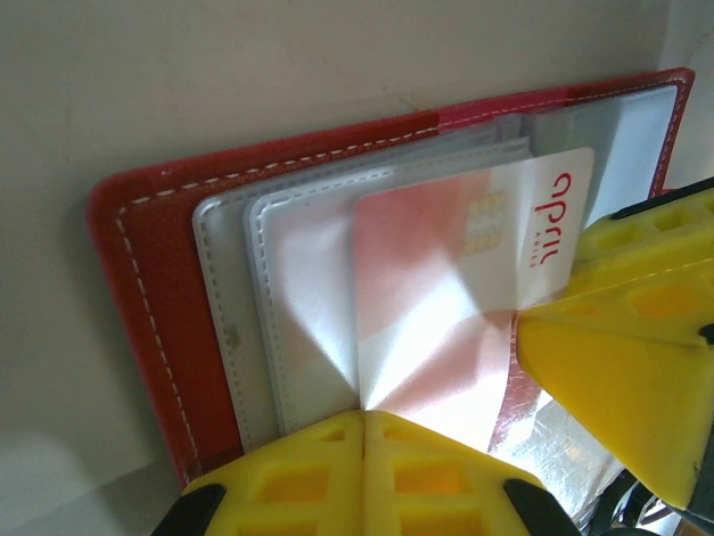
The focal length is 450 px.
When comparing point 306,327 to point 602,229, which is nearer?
point 306,327

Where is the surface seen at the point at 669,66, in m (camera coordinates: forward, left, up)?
(0.131, -0.092, 0.060)

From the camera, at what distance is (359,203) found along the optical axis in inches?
2.69

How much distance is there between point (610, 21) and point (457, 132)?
2.30 inches

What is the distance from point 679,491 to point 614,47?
0.10 meters

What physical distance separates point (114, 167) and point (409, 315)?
0.05 m

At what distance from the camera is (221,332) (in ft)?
0.22

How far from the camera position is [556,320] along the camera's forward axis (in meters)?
0.09

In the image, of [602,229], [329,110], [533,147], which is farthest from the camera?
[602,229]

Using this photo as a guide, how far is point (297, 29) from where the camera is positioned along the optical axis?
6.3 cm

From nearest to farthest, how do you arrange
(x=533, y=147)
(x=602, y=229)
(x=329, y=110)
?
1. (x=329, y=110)
2. (x=533, y=147)
3. (x=602, y=229)

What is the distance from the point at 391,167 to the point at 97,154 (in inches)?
1.61

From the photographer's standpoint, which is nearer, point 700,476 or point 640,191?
point 700,476

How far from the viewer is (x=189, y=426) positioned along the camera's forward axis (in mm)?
71

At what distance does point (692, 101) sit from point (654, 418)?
12.7 centimetres

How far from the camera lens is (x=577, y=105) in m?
0.10

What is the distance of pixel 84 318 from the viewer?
2.36 inches

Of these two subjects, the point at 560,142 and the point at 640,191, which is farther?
the point at 640,191

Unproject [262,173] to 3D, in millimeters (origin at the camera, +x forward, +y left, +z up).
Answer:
(64, 14, 14)

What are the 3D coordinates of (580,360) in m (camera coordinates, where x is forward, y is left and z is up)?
(0.087, -0.044, -0.018)

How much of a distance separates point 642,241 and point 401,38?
74 millimetres

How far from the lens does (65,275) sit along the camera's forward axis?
0.186 feet

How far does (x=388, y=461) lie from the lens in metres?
0.07
